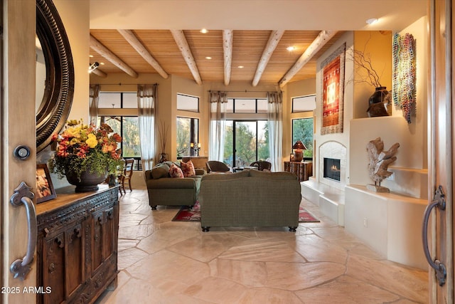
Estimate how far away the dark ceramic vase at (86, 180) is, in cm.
186.2
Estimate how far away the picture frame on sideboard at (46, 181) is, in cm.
162.2
